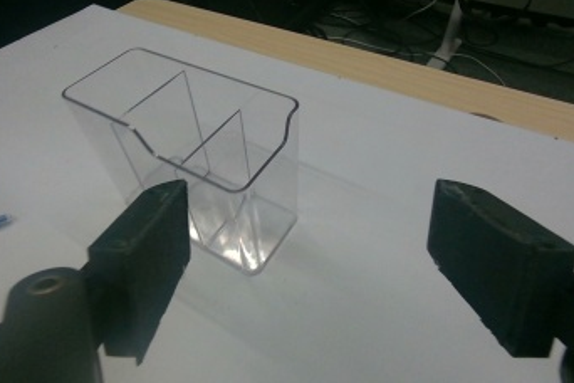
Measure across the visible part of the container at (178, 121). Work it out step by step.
Real span ≈ 15.1 cm
Edges: (82, 79), (296, 201)
Span in pixels = √((296 − 82)² + (201 − 79)²) = 246 px
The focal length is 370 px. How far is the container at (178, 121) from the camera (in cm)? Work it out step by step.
Depth = focal length × real span / span in pixels = 370 × 15.1 / 246 = 22.7 cm
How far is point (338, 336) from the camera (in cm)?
21.0
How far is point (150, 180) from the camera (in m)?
0.219
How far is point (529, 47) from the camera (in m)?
1.537
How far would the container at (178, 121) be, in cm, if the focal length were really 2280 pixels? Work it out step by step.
Depth = focal length × real span / span in pixels = 2280 × 15.1 / 246 = 140.0 cm
